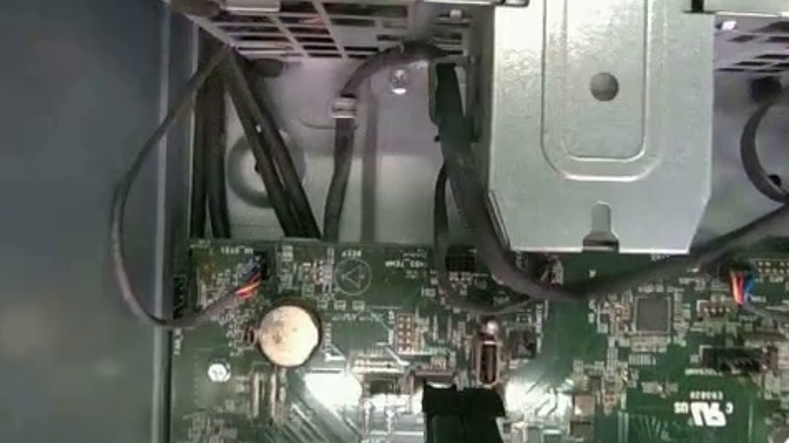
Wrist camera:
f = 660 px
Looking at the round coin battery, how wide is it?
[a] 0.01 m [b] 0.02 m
b

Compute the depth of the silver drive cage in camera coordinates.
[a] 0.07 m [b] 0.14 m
b

